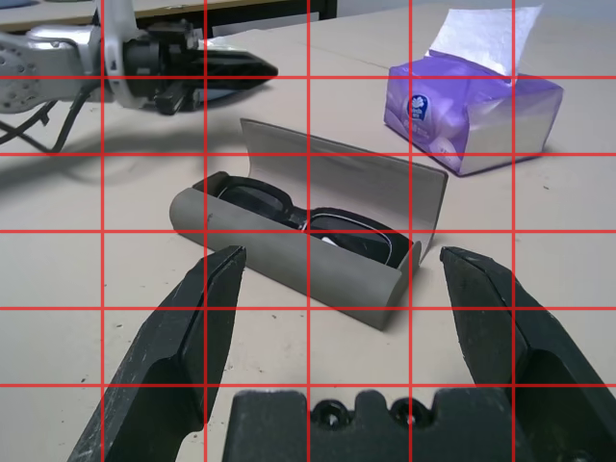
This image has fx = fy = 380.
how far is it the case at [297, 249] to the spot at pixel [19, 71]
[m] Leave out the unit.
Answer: 0.254
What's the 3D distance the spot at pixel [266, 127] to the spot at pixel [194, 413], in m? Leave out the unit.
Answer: 0.215
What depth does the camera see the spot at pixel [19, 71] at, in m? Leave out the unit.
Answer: 0.281
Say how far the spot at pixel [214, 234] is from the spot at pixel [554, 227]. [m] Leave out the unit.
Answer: 0.236
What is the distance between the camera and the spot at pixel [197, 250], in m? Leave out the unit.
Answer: 0.243
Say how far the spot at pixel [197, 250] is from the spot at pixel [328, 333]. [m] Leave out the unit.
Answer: 0.102
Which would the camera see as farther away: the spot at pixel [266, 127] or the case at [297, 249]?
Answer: spot at pixel [266, 127]
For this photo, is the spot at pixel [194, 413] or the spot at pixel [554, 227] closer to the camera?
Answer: spot at pixel [194, 413]
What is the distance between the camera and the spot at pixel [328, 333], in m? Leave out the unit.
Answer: 0.195
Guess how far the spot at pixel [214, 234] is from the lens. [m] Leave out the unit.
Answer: 0.234
